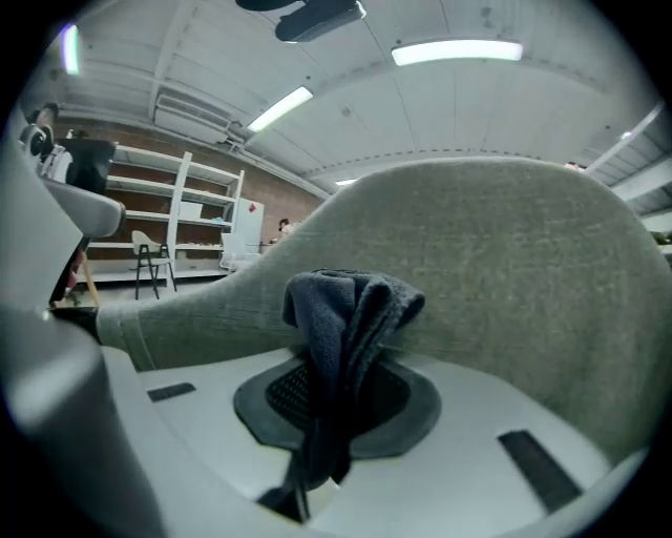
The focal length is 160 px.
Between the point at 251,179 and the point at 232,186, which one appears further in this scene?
the point at 251,179

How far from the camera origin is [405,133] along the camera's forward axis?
86.41 inches

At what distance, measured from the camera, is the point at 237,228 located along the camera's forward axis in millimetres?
2568

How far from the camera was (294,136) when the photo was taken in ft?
8.442

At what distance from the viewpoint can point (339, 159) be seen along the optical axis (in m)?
3.383

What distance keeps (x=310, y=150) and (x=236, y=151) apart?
1.573 metres

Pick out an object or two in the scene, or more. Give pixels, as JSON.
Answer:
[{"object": "cloth", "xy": [345, 314]}]

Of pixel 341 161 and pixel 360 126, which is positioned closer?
pixel 360 126

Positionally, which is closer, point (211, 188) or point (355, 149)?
point (211, 188)

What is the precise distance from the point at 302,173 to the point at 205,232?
122.21 inches

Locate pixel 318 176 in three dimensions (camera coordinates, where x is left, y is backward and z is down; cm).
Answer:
(60.5, -396.1, -237.8)

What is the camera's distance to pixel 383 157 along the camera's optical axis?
3013 mm

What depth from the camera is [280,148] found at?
3.007m

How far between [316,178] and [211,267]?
3.433 metres

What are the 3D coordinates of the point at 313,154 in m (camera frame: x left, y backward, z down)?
(0.645, -3.260, -2.542)

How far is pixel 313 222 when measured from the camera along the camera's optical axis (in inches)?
5.35

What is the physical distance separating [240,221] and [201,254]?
103.0 cm

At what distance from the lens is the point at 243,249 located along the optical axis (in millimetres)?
2519
